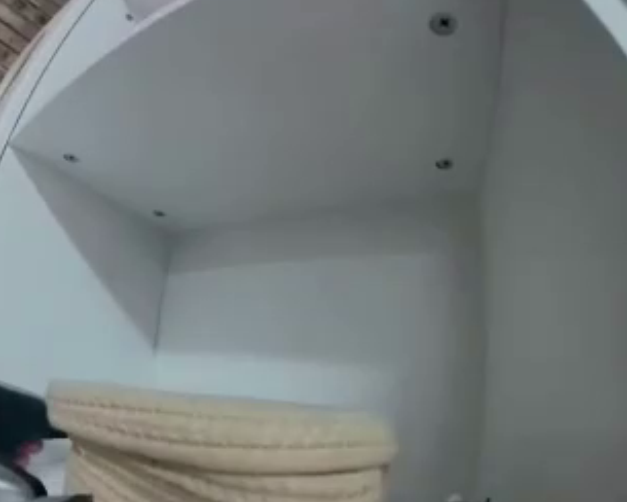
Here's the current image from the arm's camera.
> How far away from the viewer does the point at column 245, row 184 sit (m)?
About 0.324 meters.
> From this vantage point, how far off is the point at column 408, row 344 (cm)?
About 27.2 centimeters.
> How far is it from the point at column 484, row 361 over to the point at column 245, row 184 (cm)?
About 27.9 centimeters.
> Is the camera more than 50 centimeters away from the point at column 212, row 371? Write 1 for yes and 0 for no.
0
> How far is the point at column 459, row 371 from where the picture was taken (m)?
About 0.247 meters.
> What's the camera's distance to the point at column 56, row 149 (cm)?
About 24.8 centimeters.
